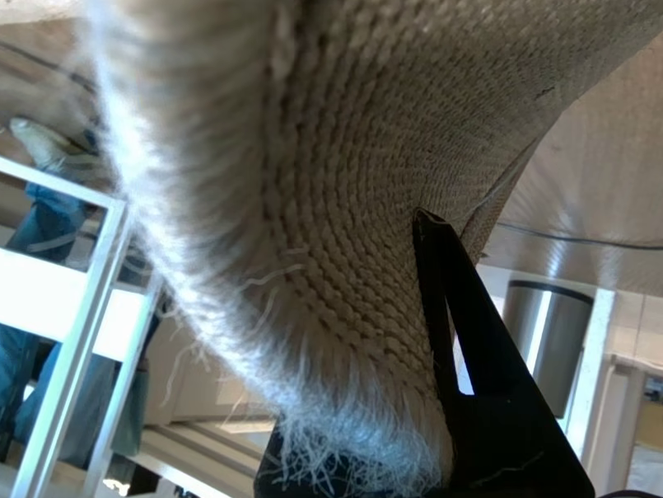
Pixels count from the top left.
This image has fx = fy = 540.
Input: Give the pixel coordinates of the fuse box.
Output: no fuse box in this image
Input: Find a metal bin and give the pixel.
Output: <548, 340>
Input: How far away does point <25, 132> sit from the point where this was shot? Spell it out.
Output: one hundred twenty-seven centimetres
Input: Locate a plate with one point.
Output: not found
